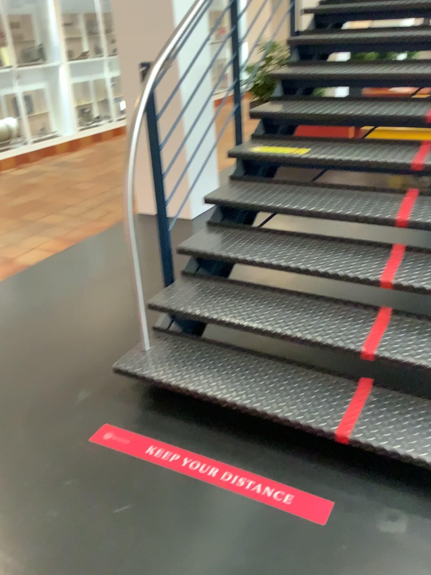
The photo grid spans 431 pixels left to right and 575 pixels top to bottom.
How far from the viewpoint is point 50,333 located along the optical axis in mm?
2938

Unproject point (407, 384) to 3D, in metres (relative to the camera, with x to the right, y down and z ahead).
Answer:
(0.75, 0.38, 2.11)

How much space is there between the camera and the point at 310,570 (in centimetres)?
161

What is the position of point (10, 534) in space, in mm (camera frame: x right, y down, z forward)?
(-671, 808, 1793)

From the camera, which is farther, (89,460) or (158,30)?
(158,30)

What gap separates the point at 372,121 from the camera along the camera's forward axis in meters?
2.93

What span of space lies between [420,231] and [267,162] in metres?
0.92

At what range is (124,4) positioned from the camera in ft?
13.8

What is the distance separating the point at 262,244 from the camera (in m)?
2.58

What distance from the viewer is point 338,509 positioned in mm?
1786

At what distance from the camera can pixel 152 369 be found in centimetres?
235

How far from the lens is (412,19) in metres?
3.29

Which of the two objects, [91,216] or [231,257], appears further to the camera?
[91,216]

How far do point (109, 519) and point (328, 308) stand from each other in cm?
122

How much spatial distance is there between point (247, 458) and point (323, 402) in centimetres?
35

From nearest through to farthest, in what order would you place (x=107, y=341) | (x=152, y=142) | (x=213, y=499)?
(x=213, y=499)
(x=152, y=142)
(x=107, y=341)

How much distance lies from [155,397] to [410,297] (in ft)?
3.97

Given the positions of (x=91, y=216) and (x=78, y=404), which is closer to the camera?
(x=78, y=404)

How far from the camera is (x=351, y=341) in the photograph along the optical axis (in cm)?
209

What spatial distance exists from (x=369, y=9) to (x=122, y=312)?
8.38 ft

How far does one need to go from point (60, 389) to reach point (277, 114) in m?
1.91

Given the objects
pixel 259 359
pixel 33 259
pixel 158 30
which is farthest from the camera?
pixel 158 30

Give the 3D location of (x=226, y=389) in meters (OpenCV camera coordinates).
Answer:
(0.04, 0.40, 2.14)
